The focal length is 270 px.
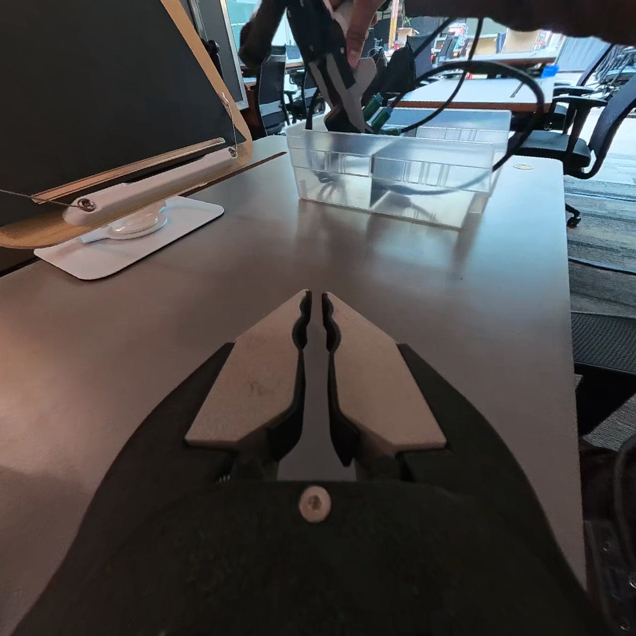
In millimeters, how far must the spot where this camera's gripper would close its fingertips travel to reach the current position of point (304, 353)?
86

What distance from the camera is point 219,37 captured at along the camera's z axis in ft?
2.50

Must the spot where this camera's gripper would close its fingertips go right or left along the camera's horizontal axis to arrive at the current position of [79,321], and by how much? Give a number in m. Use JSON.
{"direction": "left", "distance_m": 0.237}

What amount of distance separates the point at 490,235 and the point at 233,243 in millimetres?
340

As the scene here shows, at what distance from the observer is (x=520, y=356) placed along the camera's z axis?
0.21 metres

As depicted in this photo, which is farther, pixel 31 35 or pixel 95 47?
pixel 95 47

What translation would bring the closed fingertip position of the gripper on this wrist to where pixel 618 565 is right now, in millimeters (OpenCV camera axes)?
(217, 193, 40)

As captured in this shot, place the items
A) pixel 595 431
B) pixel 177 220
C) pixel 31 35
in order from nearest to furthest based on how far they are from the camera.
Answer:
pixel 31 35 < pixel 177 220 < pixel 595 431

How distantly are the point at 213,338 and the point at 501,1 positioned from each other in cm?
44.6

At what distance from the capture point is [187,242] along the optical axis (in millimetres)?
372

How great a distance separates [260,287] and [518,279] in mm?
274

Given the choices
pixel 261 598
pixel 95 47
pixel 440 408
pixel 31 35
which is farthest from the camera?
pixel 95 47

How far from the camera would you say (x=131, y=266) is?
1.096 ft

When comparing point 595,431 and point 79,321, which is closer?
point 79,321

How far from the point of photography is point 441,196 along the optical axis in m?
0.34

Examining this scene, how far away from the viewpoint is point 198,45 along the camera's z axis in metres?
0.35

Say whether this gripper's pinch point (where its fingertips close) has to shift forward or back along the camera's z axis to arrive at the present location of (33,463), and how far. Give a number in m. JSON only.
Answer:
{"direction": "forward", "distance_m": 0.019}

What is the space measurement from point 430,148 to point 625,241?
2268 millimetres

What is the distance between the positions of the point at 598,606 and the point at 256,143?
98.4 cm

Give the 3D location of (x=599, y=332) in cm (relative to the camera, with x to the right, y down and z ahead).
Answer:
(32.3, 1.7, 30.6)

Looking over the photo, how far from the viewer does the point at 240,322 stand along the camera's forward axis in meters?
0.26

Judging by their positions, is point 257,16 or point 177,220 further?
point 177,220

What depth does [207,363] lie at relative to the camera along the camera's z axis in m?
0.09

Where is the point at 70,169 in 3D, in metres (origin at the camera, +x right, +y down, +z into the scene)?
(-0.218, -0.131, 0.235)

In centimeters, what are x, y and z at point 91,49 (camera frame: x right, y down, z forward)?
(-21.9, -26.0, 25.8)

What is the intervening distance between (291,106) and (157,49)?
12.503ft

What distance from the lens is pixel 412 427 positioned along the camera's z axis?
0.222ft
